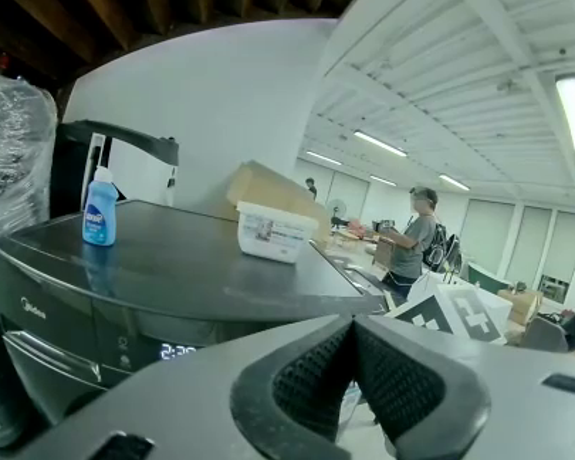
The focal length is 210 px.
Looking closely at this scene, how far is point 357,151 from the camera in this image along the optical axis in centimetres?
460.4

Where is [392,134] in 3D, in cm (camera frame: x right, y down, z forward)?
(181.7, -173.8, 327.8)

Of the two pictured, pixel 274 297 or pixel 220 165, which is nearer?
pixel 274 297

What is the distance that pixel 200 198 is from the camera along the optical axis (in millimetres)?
1507

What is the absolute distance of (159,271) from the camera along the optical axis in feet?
0.955

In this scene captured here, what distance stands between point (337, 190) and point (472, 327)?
17.949ft

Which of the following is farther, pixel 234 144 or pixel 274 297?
pixel 234 144

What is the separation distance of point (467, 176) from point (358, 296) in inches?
198.34

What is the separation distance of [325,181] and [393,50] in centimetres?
423.5

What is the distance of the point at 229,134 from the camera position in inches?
56.98

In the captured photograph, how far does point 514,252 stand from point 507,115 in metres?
3.697

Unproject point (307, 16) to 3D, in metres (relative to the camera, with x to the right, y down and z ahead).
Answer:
(0.040, -1.589, 1.183)

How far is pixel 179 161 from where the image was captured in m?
1.401

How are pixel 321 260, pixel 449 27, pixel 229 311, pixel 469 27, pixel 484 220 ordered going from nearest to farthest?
pixel 229 311 → pixel 321 260 → pixel 469 27 → pixel 449 27 → pixel 484 220

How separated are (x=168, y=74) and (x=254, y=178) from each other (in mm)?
1020

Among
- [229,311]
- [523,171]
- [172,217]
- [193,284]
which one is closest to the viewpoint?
[229,311]

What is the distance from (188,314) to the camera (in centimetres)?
22.4

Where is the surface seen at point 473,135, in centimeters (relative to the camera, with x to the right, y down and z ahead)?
(260.9, -137.4, 214.2)

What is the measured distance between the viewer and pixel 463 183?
3572 mm

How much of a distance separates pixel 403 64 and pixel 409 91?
1.643ft

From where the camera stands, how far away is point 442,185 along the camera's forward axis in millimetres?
4076

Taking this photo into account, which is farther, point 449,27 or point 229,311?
point 449,27

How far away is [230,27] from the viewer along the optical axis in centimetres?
118.1
